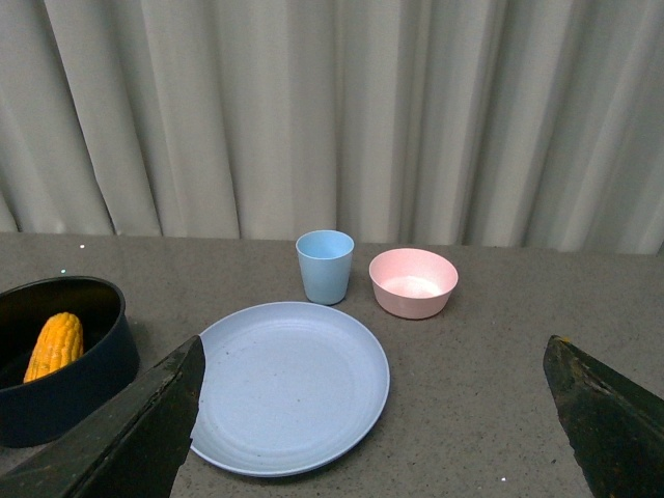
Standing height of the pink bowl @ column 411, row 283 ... 4.1 centimeters.
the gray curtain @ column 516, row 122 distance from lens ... 62.9 centimeters.
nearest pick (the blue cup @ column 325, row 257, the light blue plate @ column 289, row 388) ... The light blue plate.
